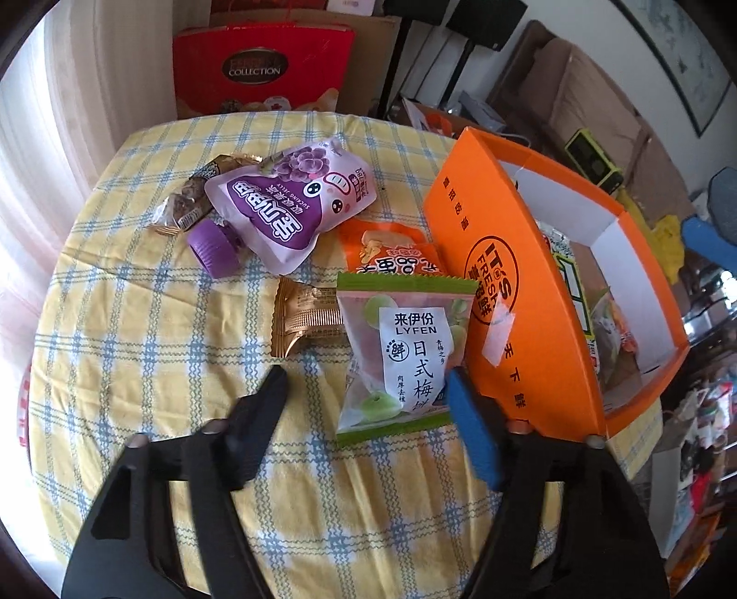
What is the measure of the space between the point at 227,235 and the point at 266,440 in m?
0.098

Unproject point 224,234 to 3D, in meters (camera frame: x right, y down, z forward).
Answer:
(-0.071, -0.032, 0.126)

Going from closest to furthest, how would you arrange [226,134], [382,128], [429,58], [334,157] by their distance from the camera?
[334,157] < [226,134] < [382,128] < [429,58]

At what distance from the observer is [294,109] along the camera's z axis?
17.48 inches

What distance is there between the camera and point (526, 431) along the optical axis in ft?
0.234

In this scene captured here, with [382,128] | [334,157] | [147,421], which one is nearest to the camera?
[147,421]

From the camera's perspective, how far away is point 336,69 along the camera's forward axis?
38.3cm

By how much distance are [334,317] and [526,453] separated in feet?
0.315

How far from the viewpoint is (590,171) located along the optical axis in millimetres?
440

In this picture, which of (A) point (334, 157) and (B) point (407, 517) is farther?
(A) point (334, 157)

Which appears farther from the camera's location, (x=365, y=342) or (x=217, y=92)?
(x=217, y=92)

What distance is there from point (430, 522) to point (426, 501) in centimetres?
1.2

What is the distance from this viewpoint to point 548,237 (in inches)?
7.45

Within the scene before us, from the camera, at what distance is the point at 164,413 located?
4.04 inches

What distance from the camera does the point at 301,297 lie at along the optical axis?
0.136 metres

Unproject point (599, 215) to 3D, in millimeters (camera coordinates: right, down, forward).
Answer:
(252, -91, 225)

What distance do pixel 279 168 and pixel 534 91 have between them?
1.021m

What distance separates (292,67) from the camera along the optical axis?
0.359 m

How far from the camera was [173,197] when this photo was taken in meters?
0.136

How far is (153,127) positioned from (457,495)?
394 millimetres

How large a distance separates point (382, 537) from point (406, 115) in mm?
689

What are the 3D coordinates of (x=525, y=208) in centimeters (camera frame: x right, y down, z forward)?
(7.1, -4.1, 11.1)
